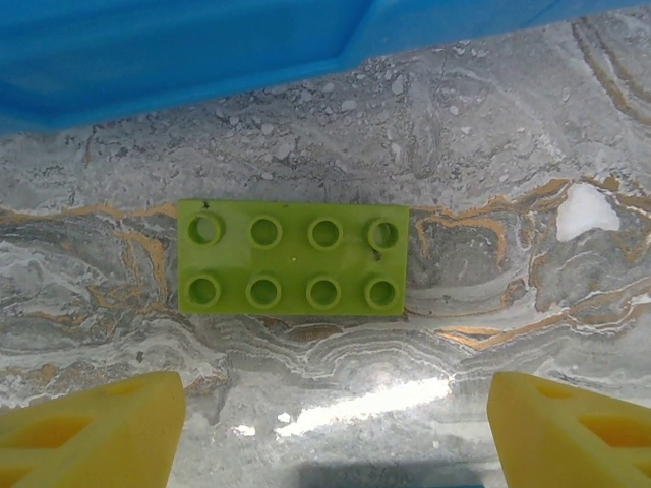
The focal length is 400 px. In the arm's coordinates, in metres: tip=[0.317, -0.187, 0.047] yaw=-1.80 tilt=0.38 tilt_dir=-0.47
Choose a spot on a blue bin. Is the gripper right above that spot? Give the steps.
Blue bin: pixel (86, 61)
Where the gripper would land: (326, 349)
Gap right in the image ≈ -0.041 m
Gap up in the image ≈ 0.066 m
Image right, in the arm's axes = (cos(yaw), sin(yaw)) = (cos(-1.80), sin(-1.80)) = (-0.227, -0.974)
Image up, in the arm's axes = (-sin(yaw), cos(yaw)) = (0.974, -0.227)
Move = gap right × image right + gap up × image up = -0.041 × (-0.227, -0.974) + 0.066 × (0.974, -0.227) = (0.074, 0.025) m
Goal = tip + move = (0.317, -0.187) + (0.074, 0.025) = (0.391, -0.162) m
Distance to move = √(0.074² + 0.025²) = 0.078 m
Lined up (within 0.02 m)? 0.078 ≥ 0.02, so no
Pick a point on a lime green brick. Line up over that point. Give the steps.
Lime green brick: pixel (251, 256)
Where the gripper would land: (326, 349)
Gap right in the image ≈ -0.021 m
Gap up in the image ≈ 0.031 m
Image right, in the arm's axes = (cos(yaw), sin(yaw)) = (cos(-1.80), sin(-1.80)) = (-0.227, -0.974)
Image up, in the arm's axes = (-sin(yaw), cos(yaw)) = (0.974, -0.227)
Move = gap right × image right + gap up × image up = -0.021 × (-0.227, -0.974) + 0.031 × (0.974, -0.227) = (0.035, 0.013) m
Goal = tip + move = (0.317, -0.187) + (0.035, 0.013) = (0.352, -0.174) m
Distance to move = √(0.035² + 0.013²) = 0.037 m
Already lined up (within 0.02 m)? 0.037 ≥ 0.02, so no
